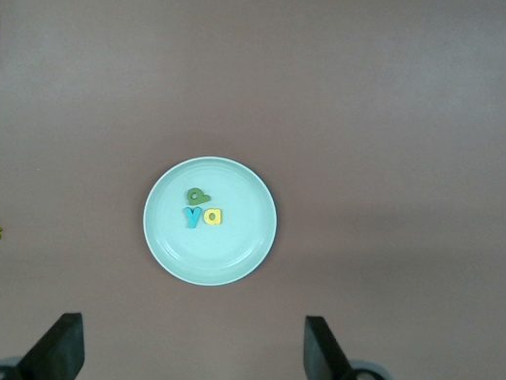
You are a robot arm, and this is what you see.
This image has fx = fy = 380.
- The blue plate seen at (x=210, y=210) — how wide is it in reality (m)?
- Roughly 0.198 metres.
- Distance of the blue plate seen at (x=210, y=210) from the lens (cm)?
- Roughly 57.5 centimetres.
